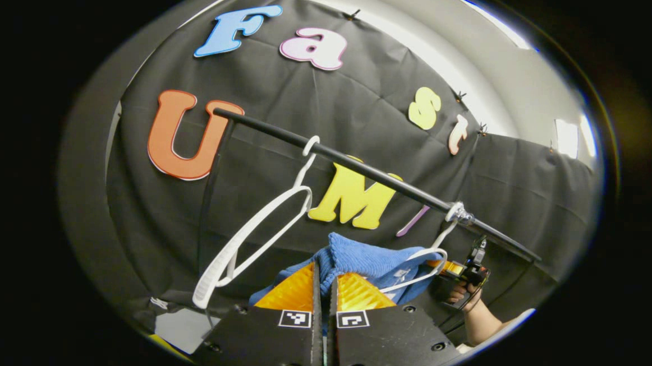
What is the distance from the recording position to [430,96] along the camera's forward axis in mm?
627

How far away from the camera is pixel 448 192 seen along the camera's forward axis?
77.8 cm

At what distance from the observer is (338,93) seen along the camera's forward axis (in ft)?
1.681

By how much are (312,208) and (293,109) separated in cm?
36.9

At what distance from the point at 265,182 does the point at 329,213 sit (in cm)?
25.5

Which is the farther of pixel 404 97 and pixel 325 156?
pixel 404 97

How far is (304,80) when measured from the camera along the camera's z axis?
46.4cm

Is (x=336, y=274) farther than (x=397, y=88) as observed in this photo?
No

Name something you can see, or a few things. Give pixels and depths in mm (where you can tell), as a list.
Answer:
- black rail [373,172]: 222 mm
- white hanger [417,266]
- blue garment [361,258]: 140 mm

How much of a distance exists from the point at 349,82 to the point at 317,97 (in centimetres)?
13.2

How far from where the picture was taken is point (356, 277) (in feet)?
0.371

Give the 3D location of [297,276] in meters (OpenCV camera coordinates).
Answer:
(-0.021, 0.075, 0.111)

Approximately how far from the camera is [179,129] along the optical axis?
0.371m

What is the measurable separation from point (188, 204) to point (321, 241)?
501mm

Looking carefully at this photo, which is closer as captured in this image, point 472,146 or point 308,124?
point 308,124

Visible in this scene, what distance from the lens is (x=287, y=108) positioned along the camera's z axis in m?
0.482

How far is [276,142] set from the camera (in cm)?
49.9

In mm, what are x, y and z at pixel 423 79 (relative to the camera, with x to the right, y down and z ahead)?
(441, -535, 596)
